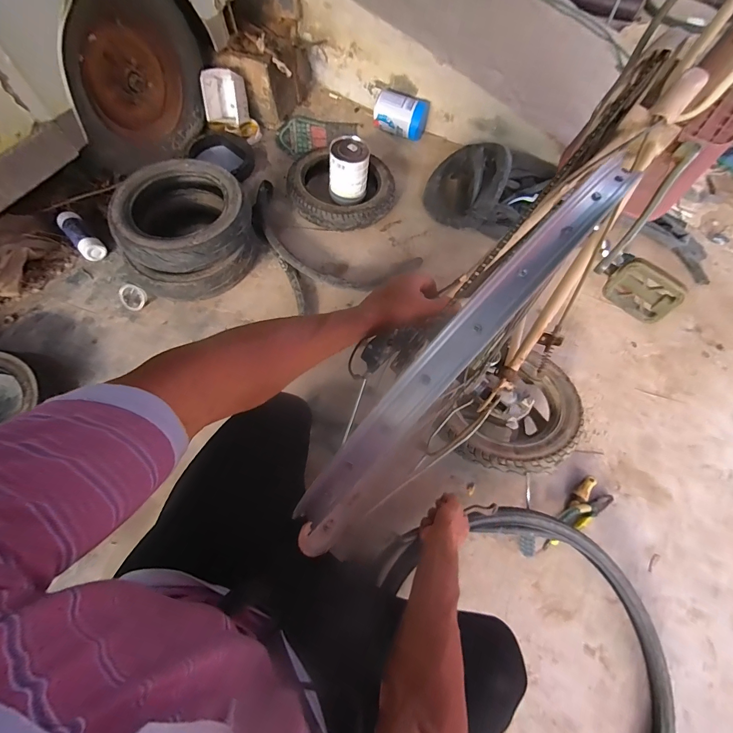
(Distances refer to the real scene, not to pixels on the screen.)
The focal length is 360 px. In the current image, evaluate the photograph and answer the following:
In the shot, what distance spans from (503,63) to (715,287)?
1238 millimetres

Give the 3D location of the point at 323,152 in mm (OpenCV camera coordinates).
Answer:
(-153, -756, 1265)

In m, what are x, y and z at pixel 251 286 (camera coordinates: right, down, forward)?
(-0.355, -0.248, 1.104)

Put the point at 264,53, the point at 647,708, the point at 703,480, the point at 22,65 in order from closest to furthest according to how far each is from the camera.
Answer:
the point at 647,708 < the point at 22,65 < the point at 703,480 < the point at 264,53

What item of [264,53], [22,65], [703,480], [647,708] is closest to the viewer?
[647,708]

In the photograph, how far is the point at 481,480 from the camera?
2.893ft

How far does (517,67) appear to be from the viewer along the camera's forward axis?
5.086ft

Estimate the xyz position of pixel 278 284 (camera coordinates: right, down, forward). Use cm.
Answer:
(-26.7, -24.9, 108.6)

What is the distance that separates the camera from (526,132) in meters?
1.338

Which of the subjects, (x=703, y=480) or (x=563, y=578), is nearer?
(x=563, y=578)

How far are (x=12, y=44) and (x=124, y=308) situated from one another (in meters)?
0.588

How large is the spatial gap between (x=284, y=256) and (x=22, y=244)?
73.9cm

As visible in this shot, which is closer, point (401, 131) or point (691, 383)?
point (691, 383)

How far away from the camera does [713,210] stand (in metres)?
1.397

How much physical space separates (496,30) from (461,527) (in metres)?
2.047

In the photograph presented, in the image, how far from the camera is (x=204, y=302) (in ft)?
3.491

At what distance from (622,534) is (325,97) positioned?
1840mm

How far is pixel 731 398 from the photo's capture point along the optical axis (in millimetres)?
1050

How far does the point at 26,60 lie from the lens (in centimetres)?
78.6

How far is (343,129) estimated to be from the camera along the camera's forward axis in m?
1.479

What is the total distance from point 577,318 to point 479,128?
86.2 centimetres

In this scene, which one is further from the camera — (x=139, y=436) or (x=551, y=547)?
(x=551, y=547)

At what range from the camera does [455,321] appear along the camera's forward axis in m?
0.223
